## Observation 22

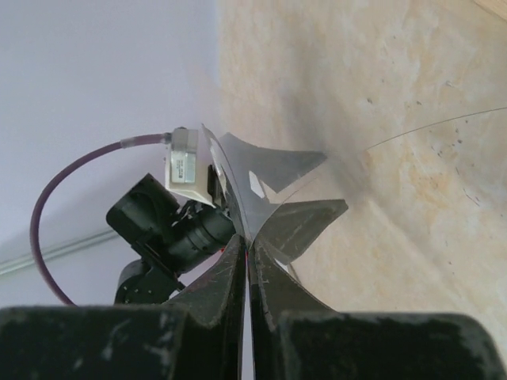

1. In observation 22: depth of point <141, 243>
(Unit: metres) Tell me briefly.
Maybe 0.371 metres.
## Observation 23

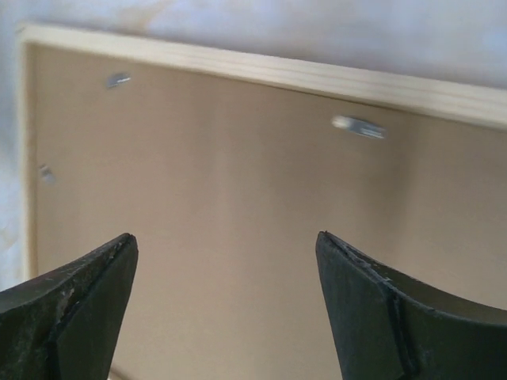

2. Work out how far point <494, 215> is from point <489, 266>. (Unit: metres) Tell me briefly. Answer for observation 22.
Roughly 0.042 metres.
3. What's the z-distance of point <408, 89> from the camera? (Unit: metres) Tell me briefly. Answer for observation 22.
About 0.260 metres.
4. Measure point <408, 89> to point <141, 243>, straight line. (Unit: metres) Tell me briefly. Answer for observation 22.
0.297 metres or so.
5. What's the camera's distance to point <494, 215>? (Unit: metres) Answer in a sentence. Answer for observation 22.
It's 0.225 metres away.
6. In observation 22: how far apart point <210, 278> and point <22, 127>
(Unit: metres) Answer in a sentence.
The distance is about 0.744 metres.
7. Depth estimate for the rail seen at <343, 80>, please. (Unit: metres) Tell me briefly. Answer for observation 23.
Roughly 0.201 metres from the viewpoint.
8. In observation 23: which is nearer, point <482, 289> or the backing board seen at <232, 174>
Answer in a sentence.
Point <482, 289> is closest.
